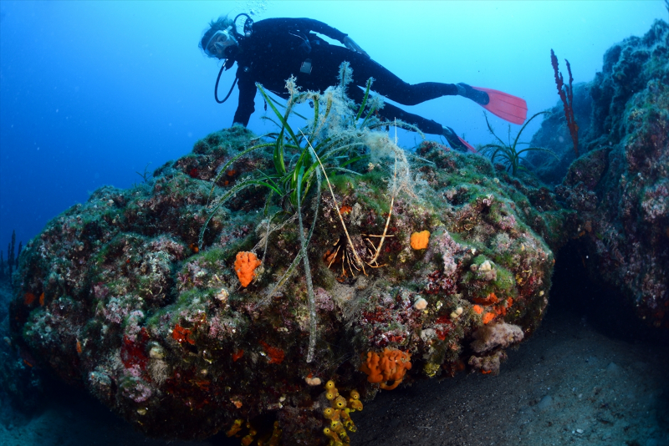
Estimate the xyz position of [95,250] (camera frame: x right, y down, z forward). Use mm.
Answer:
(-2648, 301, 3424)

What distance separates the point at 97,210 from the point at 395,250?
11.5 feet

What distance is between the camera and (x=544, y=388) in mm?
3172

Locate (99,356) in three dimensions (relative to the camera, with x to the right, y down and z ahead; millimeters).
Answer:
(-2153, 1225, 2834)

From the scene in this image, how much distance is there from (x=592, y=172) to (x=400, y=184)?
12.6 feet

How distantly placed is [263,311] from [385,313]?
996mm

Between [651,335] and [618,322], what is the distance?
12.2 inches

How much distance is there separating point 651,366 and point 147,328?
510cm

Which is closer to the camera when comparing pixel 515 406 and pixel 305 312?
pixel 305 312

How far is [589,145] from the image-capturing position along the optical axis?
17.9 ft

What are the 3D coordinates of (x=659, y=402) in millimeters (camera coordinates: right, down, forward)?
(3104, 1714, 2949)

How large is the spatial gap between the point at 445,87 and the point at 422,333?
7292mm

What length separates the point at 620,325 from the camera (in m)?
3.89

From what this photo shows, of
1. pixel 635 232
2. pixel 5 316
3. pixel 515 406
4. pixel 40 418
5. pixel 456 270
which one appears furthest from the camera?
pixel 5 316

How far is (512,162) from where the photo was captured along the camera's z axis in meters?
5.07

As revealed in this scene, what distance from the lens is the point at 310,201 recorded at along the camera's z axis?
2.71 meters

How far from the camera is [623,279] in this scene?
3695 mm

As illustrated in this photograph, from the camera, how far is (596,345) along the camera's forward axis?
3.72 meters

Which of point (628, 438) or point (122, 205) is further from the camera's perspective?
point (122, 205)

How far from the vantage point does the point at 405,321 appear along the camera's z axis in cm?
240

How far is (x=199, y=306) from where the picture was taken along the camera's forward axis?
2.45m

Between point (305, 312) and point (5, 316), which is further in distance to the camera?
point (5, 316)

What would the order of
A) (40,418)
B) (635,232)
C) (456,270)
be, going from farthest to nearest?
1. (40,418)
2. (635,232)
3. (456,270)
